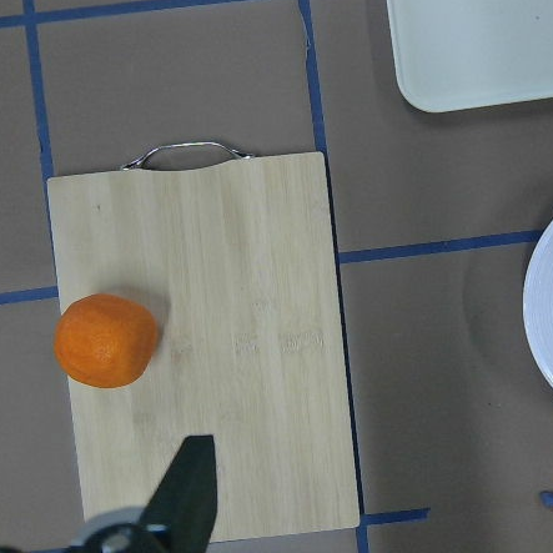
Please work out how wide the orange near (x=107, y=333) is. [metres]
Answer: 0.075
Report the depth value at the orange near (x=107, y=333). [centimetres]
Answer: 43.9
